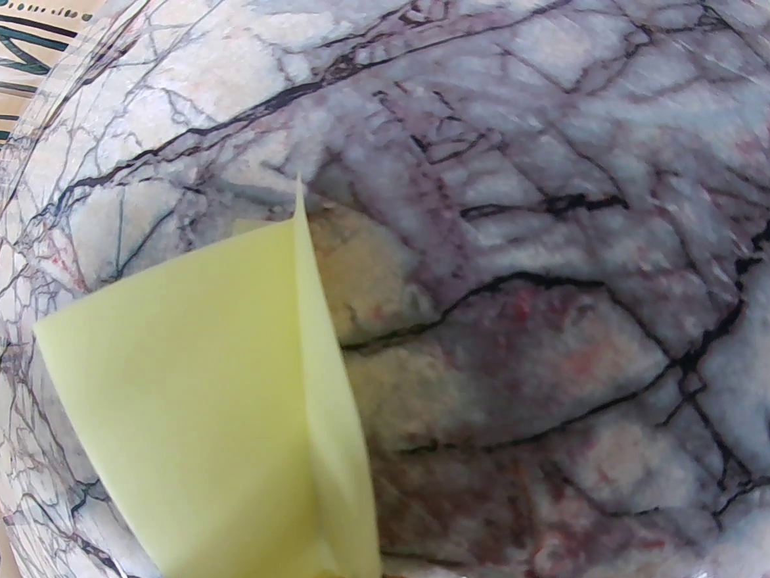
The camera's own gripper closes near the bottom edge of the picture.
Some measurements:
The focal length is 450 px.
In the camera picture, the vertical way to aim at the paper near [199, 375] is up.
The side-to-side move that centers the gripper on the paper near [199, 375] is 4.3 centimetres left.
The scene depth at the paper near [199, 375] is 10.1 centimetres.
